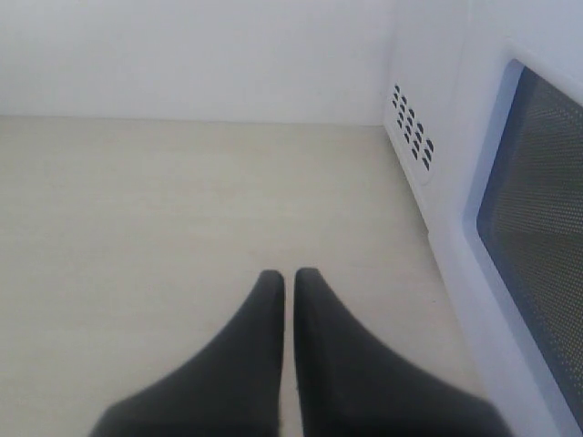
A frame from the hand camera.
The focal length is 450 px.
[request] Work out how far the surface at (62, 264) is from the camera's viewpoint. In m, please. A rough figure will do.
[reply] It's about 0.39 metres away.
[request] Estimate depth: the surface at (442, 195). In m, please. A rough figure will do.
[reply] 0.38 metres from the camera.
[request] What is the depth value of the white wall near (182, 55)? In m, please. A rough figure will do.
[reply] Estimated at 0.58 metres.
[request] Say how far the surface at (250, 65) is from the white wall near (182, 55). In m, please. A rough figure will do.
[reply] Just about 0.09 metres.
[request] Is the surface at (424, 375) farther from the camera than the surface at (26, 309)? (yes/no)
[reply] no
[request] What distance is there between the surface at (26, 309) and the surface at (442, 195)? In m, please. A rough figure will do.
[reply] Looks like 0.34 metres.
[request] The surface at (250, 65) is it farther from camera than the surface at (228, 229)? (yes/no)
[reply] yes
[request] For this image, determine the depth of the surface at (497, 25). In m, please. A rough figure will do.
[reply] Close to 0.28 metres.
